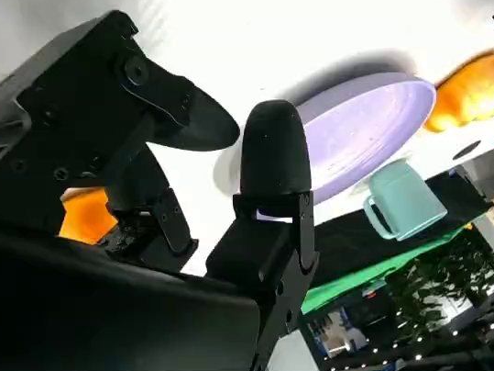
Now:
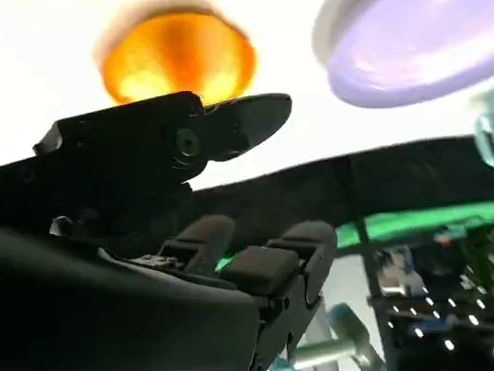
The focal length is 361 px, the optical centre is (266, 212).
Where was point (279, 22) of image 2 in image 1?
[182, 176]
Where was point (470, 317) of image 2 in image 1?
[416, 356]
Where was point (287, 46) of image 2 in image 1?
[192, 190]
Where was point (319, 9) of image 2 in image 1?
[214, 161]
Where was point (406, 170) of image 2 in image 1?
[320, 243]
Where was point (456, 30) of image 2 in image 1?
[329, 149]
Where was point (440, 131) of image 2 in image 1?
[339, 212]
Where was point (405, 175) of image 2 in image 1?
[321, 248]
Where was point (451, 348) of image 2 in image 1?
out of view
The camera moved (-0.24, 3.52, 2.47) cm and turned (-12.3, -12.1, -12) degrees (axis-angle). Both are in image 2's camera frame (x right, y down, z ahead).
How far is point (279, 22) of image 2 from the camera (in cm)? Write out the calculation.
In image 1: (182, 176)
Lens distortion: small
With the camera's turn undone = (182, 176) rotated by (12.3, 12.1, 12) degrees = (275, 88)
Shift in y = 88 - 22 = 66 px
Pixels from centre = 88 - 212 = -124 px
Depth = (focal length · move down - pixels from centre · move ahead) / shift = (361 · 3.52 - (-124) · 2.47) / 66 = (1270.72 - (-306.28)) / 66 = 1577 / 66 = 23.9 cm
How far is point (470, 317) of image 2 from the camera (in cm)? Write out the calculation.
In image 1: (416, 356)
Lens distortion: small
With the camera's turn undone = (416, 356) rotated by (12.3, 12.1, 12) degrees = (472, 319)
Shift in x = 472 - 470 = 2 px, too small to triangulate
Depth by eye ≈ 437.6 cm
